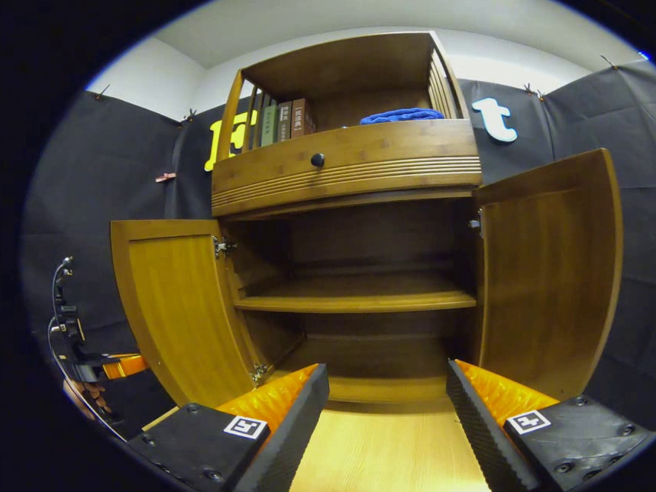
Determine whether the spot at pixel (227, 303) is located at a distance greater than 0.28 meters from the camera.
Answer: Yes
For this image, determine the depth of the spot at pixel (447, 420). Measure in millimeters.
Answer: The camera is 401 millimeters from the spot at pixel (447, 420).
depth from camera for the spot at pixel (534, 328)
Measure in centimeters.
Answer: It's roughly 18.5 centimeters from the lens.
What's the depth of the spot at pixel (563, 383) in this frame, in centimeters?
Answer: The depth is 11.0 centimeters.
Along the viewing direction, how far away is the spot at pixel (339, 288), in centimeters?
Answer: About 64.3 centimeters.
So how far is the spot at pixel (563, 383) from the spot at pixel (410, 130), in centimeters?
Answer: About 47.9 centimeters apart.
